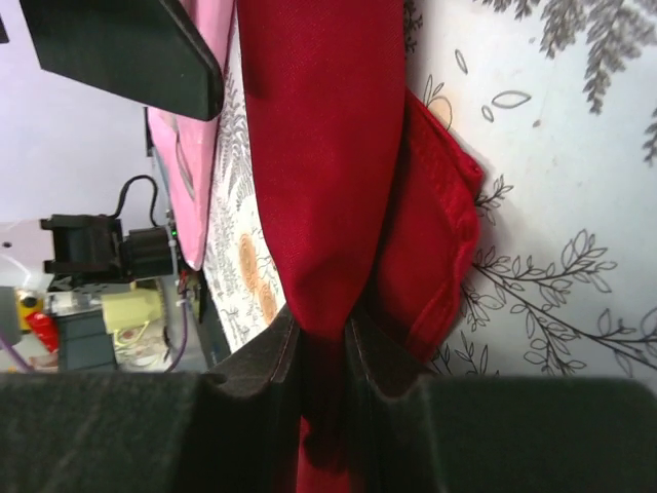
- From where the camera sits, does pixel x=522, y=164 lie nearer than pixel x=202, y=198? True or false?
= true
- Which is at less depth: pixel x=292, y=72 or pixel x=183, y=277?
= pixel x=292, y=72
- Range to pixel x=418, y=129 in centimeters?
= 10.5
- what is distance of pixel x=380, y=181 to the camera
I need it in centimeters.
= 10.6
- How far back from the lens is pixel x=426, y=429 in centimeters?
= 3.9
